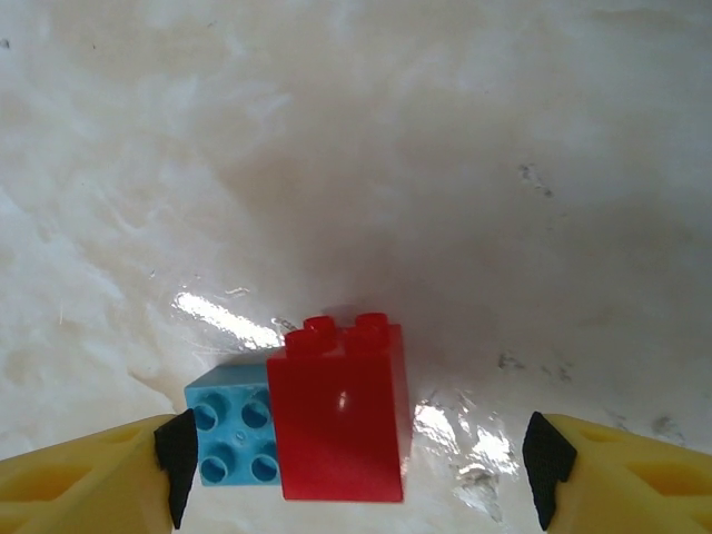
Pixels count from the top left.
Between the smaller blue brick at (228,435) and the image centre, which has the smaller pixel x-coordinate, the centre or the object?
the object
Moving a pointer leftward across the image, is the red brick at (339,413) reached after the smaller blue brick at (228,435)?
no
